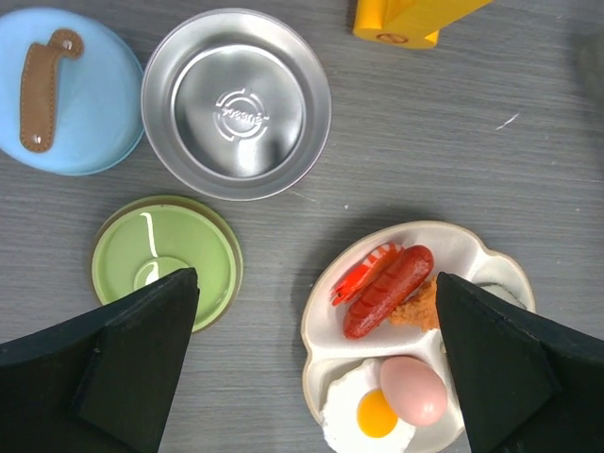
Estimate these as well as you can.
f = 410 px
Which of the two gets the smaller horizontal pixel coordinate, the green lid at (165, 235) or the fried egg at (365, 428)?
Answer:
the green lid
Hooking the blue lid at (76, 134) and towing it rightward across the picture would take it which way, away from the centre or toward the centre?
Answer:
toward the centre
From the camera's view, does the blue lid at (76, 134) add to the count of things on the gripper's right side?
Answer:
no
Would it be wrong to deny that the fried egg at (365, 428) is to the left of the green lid at (165, 235), from the camera's perspective?
Answer:
no
